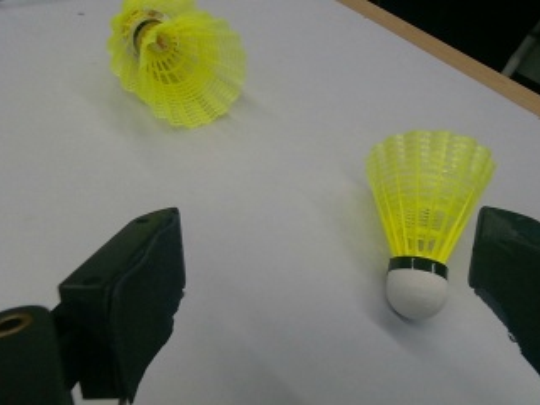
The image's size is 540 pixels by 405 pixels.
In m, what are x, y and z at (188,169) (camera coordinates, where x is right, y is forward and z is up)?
(-0.045, 0.206, 0.018)

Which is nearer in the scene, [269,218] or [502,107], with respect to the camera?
[269,218]

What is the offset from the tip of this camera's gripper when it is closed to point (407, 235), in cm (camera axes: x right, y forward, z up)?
(4.6, 5.1, -0.8)

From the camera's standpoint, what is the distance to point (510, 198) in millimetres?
233

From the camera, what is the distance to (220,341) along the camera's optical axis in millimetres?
149

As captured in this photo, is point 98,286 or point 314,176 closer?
point 98,286

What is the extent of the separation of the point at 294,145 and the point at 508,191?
0.149 metres

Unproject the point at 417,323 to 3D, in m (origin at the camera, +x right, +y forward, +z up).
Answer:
(0.068, 0.165, -0.056)

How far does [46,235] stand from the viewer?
0.169 metres

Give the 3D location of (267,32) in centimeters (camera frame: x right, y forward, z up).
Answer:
(-0.2, 32.3, 15.0)

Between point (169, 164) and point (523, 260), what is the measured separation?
0.175 meters

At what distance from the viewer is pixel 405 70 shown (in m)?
0.323

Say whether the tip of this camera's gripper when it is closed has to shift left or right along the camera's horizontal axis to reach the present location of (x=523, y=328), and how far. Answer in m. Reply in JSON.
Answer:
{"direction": "right", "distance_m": 0.038}

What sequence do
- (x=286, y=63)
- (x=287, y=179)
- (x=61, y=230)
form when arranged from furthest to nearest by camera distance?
1. (x=286, y=63)
2. (x=287, y=179)
3. (x=61, y=230)

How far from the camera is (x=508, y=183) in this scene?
9.58 inches

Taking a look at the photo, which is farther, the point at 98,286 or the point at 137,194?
the point at 137,194

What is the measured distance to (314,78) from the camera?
0.288 metres

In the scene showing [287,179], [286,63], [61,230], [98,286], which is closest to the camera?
[98,286]

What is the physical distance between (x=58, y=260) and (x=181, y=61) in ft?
0.473

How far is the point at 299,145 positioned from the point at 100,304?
0.184 meters

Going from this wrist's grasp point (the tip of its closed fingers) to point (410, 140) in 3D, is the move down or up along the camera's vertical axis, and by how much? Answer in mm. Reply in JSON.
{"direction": "up", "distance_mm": 35}

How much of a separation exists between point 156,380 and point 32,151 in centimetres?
13.7

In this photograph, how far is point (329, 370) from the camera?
147 millimetres

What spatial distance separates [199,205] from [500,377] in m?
0.161

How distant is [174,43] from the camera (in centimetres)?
23.2

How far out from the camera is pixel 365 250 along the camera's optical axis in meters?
0.188

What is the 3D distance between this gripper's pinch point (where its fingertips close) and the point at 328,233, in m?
0.082
